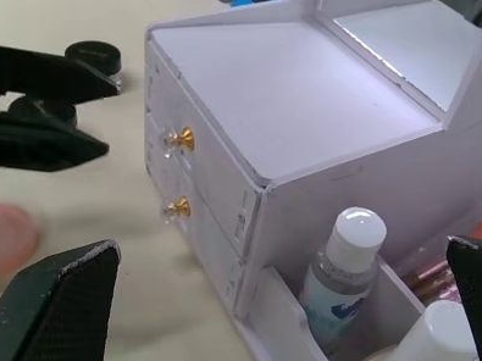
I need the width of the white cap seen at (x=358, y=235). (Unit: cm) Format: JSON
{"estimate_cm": 2.1}
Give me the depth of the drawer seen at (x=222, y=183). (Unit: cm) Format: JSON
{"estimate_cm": 25.4}
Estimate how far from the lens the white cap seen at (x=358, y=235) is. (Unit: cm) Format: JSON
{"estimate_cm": 20.9}
